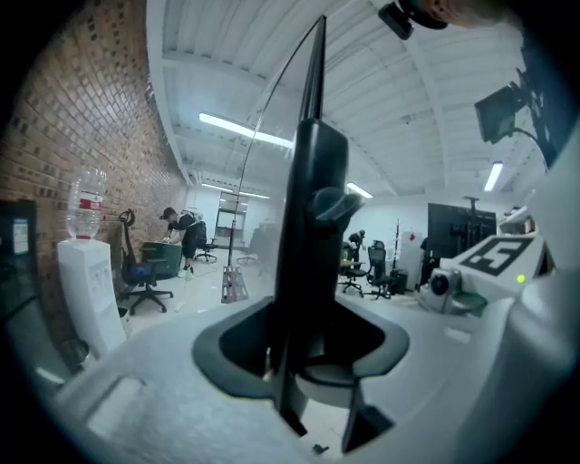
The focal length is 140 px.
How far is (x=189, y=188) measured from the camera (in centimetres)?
377.4

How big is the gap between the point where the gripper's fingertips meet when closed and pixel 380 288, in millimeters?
2502

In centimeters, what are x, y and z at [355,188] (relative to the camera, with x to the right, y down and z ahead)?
(139.4, -95.8, 279.0)

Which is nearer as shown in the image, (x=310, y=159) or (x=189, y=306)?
(x=310, y=159)

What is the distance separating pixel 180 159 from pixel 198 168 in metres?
0.603

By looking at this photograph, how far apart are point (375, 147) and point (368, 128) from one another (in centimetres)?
45.4

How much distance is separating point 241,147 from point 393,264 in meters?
3.675

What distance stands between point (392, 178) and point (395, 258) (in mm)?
1782

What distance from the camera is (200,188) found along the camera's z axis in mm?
3934

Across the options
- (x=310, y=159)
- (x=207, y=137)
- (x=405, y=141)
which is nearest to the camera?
(x=310, y=159)

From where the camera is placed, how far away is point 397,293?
7.192 ft

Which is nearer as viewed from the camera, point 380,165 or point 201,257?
point 380,165

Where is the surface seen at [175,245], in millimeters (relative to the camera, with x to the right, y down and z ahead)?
(-1781, 210, 1705)

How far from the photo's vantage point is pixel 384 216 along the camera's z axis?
320.5 cm

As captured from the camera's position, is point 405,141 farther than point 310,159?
Yes

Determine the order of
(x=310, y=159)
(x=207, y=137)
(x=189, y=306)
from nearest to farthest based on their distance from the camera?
(x=310, y=159) → (x=189, y=306) → (x=207, y=137)

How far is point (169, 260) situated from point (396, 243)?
3.929 metres

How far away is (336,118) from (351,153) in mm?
721

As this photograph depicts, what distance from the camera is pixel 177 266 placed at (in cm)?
178.2

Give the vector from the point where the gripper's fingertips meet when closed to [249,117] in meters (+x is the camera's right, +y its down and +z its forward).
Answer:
(-0.613, -1.668, 1.447)

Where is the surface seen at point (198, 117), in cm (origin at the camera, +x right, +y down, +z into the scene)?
(-146.2, -176.9, 149.4)

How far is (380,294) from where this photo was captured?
6.366ft

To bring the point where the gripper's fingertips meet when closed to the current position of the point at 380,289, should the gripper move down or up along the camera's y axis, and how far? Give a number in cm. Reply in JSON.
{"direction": "down", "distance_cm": 91.5}

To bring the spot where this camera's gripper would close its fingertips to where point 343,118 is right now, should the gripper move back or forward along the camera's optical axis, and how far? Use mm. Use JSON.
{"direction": "forward", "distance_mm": 1311}

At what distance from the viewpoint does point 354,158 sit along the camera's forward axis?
216.9 centimetres

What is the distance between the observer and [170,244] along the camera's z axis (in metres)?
1.665

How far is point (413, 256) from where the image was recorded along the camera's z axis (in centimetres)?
227.0
